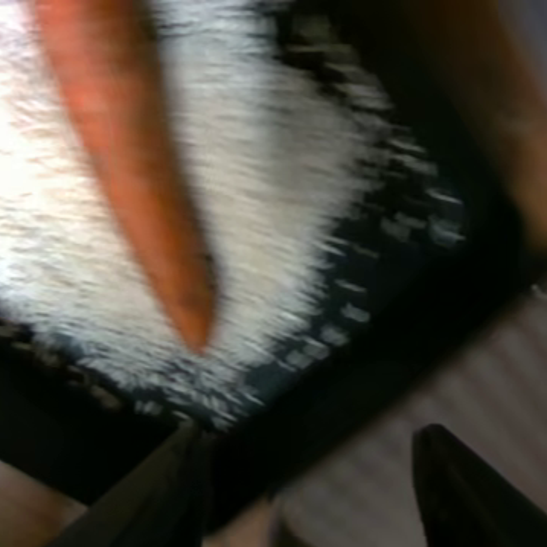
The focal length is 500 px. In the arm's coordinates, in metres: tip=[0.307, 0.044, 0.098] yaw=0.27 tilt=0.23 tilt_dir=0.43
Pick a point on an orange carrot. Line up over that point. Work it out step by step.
Orange carrot: pixel (98, 37)
Spot straight below the gripper: (243, 251)
Gap right in the picture: about -0.041 m
Gap up in the picture: about 0.074 m
Picture right, in the arm's axes = (cos(yaw), sin(yaw)) = (cos(0.27), sin(0.27)) = (0.964, 0.267)
Picture up, in the arm's axes = (-sin(yaw), cos(yaw)) = (-0.267, 0.964)
Move = gap right * picture right + gap up * picture up = -0.041 * (0.964, 0.267) + 0.074 * (-0.267, 0.964) = (-0.059, 0.060) m
Goal = tip + move = (0.307, 0.044) + (-0.059, 0.060) = (0.248, 0.104) m
Length of the move = sqrt((-0.059)^2 + 0.060^2) = 0.084 m
Already lined up (within 0.02 m)? 0.084 >= 0.02, so no
